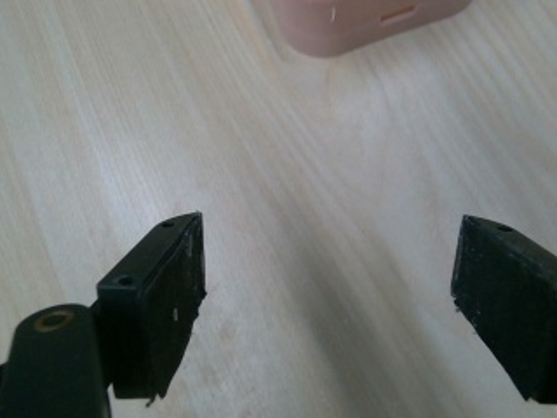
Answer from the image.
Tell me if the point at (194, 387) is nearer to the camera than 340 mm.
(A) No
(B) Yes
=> B
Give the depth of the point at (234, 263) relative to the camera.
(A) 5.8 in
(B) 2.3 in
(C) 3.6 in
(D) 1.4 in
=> A
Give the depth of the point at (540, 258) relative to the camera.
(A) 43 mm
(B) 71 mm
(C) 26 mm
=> B
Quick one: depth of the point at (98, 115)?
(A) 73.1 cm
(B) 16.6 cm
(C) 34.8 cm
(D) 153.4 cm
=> B
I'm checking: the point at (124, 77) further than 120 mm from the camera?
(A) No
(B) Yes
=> B
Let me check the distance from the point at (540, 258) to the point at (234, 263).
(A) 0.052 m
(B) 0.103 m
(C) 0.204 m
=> B
